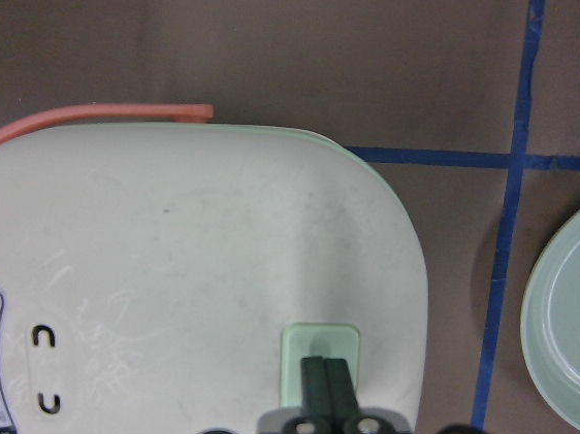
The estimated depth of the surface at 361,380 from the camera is 16.1 centimetres.
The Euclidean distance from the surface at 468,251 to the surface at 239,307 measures 22.9 centimetres.
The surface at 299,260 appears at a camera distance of 15.2 centimetres.
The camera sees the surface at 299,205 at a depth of 15.1 centimetres.
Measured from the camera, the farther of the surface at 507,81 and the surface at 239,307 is the surface at 507,81.
